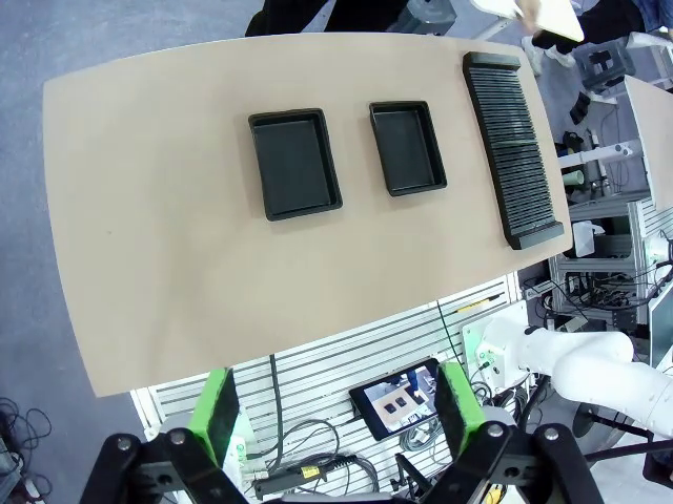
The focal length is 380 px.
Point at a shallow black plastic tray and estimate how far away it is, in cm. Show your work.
Position in the image: (300, 186)
Edges: (259, 168), (331, 155)
Span in pixels = sqrt((331 - 259)**2 + (168 - 155)**2) = 73 px
True span ~ 13.0 cm
Distance = focal length * true span / span in pixels = 380 * 13.0 / 73 = 67.7 cm
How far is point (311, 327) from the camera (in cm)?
68.3
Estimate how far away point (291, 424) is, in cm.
81.1
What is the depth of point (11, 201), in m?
1.135
